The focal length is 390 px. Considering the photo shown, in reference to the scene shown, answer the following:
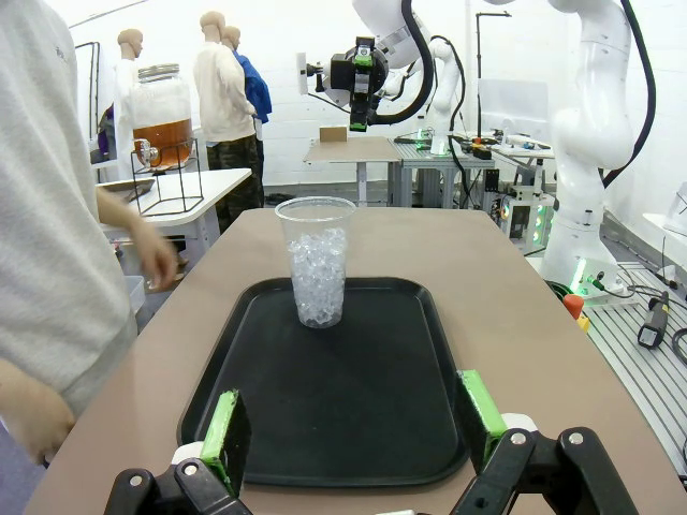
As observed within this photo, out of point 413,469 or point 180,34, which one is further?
point 180,34

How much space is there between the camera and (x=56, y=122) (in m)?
0.370

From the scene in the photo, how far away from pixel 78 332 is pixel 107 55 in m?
4.642

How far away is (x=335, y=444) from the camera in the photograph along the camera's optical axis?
319 millimetres

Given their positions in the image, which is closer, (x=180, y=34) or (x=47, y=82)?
(x=47, y=82)

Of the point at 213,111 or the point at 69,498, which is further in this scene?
the point at 213,111

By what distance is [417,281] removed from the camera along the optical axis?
587 millimetres

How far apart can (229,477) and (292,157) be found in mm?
4220

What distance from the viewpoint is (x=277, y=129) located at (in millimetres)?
3960

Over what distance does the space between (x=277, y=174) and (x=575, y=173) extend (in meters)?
3.814

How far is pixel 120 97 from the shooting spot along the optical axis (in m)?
1.865

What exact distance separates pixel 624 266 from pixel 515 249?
430 millimetres

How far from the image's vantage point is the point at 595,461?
0.078 meters

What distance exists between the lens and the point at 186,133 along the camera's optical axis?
34.70 inches

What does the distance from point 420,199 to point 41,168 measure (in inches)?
109.43

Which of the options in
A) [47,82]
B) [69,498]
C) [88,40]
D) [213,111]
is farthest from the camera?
[88,40]

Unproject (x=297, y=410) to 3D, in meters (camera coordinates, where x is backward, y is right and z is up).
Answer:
(-0.357, -0.046, -0.141)

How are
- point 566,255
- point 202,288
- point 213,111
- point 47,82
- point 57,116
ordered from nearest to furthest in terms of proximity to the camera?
1. point 47,82
2. point 57,116
3. point 202,288
4. point 566,255
5. point 213,111

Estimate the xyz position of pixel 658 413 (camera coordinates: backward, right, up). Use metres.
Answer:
(-0.426, 0.481, -0.229)

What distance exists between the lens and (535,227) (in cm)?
256.6

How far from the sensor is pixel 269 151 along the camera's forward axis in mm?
4086

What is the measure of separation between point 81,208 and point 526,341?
57.9cm

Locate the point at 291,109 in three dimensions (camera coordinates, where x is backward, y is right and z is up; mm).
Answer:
(-3858, -565, 1625)
